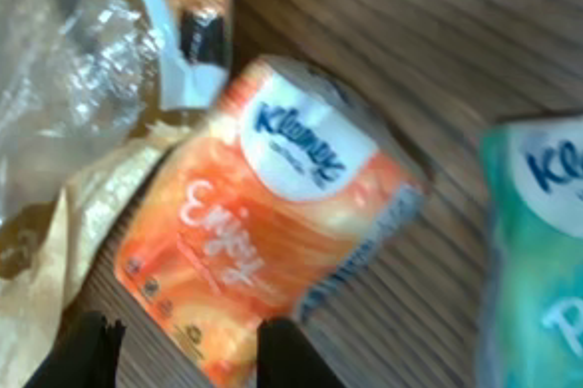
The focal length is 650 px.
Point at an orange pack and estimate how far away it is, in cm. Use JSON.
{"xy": [291, 184], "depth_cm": 15.6}
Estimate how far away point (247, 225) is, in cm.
16.0
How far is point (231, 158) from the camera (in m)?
0.163
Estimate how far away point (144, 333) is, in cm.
20.2
